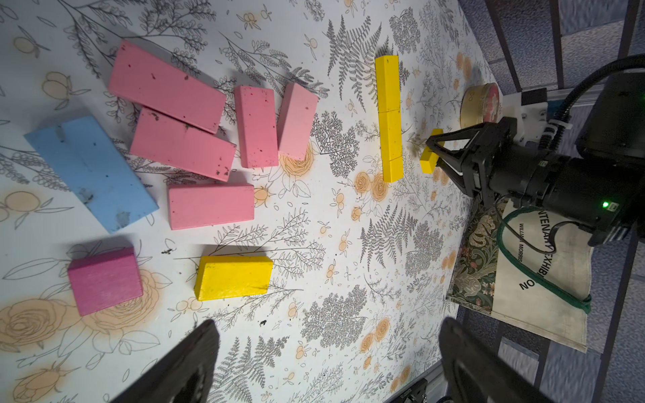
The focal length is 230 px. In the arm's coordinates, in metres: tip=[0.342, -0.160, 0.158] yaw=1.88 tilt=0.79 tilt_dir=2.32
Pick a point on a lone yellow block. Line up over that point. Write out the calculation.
Lone yellow block: at (234, 277)
Where the gripper would land: (219, 242)
Offset right in the picture ≈ 0.006 m
Offset up in the picture ≈ -0.027 m
Picture right, in the arm's axes = (cos(yaw), sin(yaw)) = (cos(1.88), sin(1.88)) = (-0.304, 0.953)
Picture up, in the arm's axes = (-sin(yaw), cos(yaw)) = (-0.953, -0.304)
Move = offset right × picture right + offset up × picture up = 0.006 × (-0.304, 0.953) + (-0.027) × (-0.953, -0.304) = (0.024, 0.014) m
Goal = tip + move = (0.342, -0.160) + (0.024, 0.014) = (0.366, -0.146) m
Length of the move = √(0.024² + 0.014²) = 0.028 m
Already lined up (within 0.02 m)? 0.028 ≥ 0.02, so no
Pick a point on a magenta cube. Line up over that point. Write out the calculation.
Magenta cube: at (104, 279)
Where the gripper would land: (219, 242)
Offset right in the picture ≈ -0.071 m
Offset up in the picture ≈ -0.002 m
Picture right, in the arm's axes = (cos(yaw), sin(yaw)) = (cos(1.88), sin(1.88)) = (-0.304, 0.953)
Picture up, in the arm's axes = (-sin(yaw), cos(yaw)) = (-0.953, -0.304)
Move = offset right × picture right + offset up × picture up = -0.071 × (-0.304, 0.953) + (-0.002) × (-0.953, -0.304) = (0.023, -0.067) m
Goal = tip + move = (0.342, -0.160) + (0.023, -0.067) = (0.365, -0.227) m
Length of the move = √(0.023² + (-0.067)²) = 0.071 m
Already lined up (within 0.02 m)? 0.071 ≥ 0.02, so no
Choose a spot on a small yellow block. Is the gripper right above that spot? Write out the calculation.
Small yellow block: at (430, 160)
Where the gripper would land: (219, 242)
Offset right in the picture ≈ 0.290 m
Offset up in the picture ≈ 0.065 m
Picture right, in the arm's axes = (cos(yaw), sin(yaw)) = (cos(1.88), sin(1.88)) = (-0.304, 0.953)
Picture up, in the arm's axes = (-sin(yaw), cos(yaw)) = (-0.953, -0.304)
Move = offset right × picture right + offset up × picture up = 0.290 × (-0.304, 0.953) + 0.065 × (-0.953, -0.304) = (-0.150, 0.257) m
Goal = tip + move = (0.342, -0.160) + (-0.150, 0.257) = (0.192, 0.097) m
Length of the move = √((-0.150)² + 0.257²) = 0.298 m
Lined up (within 0.02 m)? 0.298 ≥ 0.02, so no
